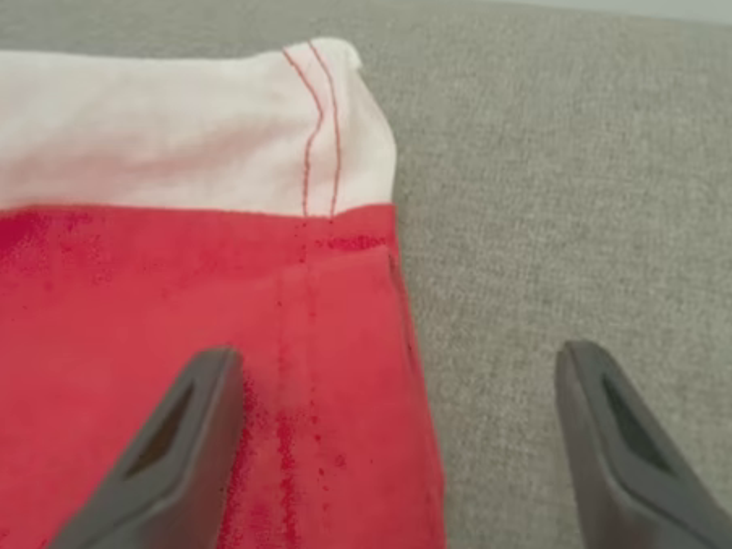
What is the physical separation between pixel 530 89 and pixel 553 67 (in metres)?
0.015

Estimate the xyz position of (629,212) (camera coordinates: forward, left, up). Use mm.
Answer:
(165, -56, 13)

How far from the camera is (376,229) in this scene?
0.157m

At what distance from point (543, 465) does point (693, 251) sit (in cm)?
6.2

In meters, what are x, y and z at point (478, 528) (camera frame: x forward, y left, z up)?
(0.110, -0.016, -0.036)

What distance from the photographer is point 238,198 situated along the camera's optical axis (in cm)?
16.1

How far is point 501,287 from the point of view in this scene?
0.148 metres

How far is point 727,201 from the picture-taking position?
16.6cm

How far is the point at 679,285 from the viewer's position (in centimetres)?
14.6

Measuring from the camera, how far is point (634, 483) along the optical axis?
0.083m

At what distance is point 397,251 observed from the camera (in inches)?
6.09

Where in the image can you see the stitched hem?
[337,483]

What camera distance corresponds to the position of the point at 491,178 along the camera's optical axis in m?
0.177
